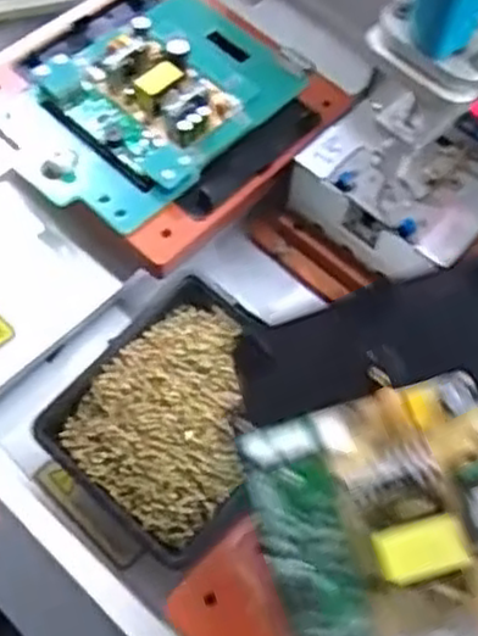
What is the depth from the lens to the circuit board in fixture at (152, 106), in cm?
57.1
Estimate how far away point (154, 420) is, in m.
0.482
